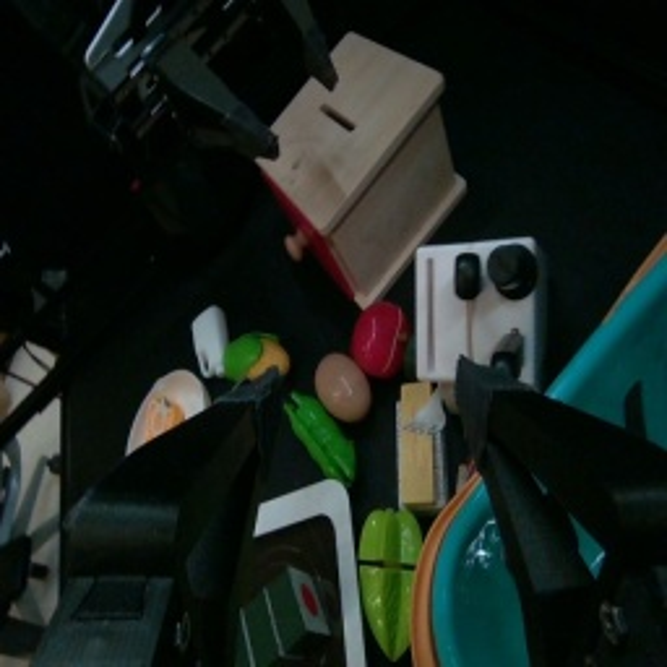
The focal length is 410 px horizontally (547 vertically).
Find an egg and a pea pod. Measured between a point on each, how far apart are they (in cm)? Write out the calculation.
Egg: pixel (342, 386), depth ≈ 36.5 cm
Pea pod: pixel (319, 431), depth ≈ 36.6 cm
Offset across the image ≈ 3.6 cm
Depth offset = 36.6 − 36.5 = 0.1 cm
Distance = √(offset across the image² + depth offset²) = √(3.6² + 0.1²) = 3.6 cm
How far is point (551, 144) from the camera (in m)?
0.403
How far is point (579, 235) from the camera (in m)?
0.354
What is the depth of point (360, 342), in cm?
36.5
